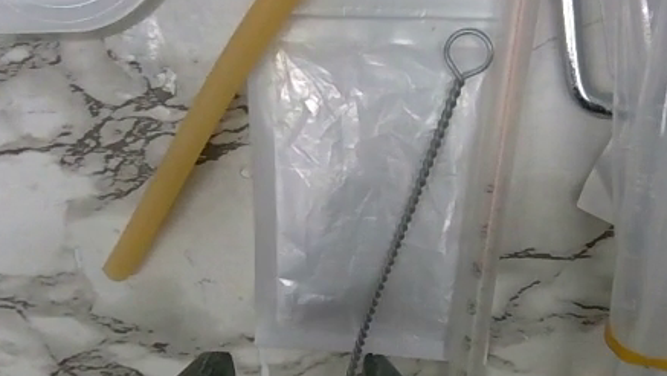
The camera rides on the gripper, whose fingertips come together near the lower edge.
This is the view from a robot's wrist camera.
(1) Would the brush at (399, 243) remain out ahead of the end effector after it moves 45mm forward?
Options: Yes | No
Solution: No
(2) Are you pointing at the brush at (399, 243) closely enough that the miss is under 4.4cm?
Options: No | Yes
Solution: Yes
